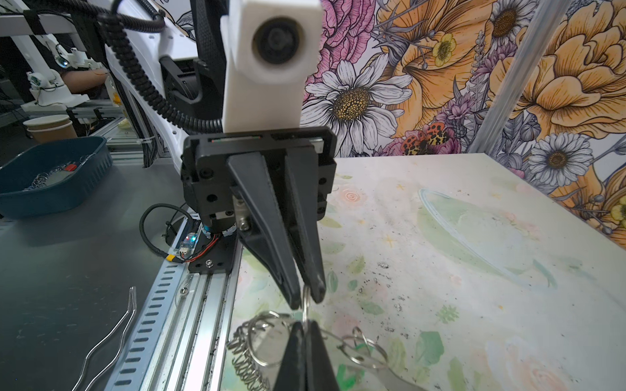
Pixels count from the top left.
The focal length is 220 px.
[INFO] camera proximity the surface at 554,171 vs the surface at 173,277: the surface at 173,277
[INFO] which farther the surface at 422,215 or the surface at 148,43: the surface at 422,215
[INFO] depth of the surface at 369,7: 54 cm
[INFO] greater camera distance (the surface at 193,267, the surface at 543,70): the surface at 543,70
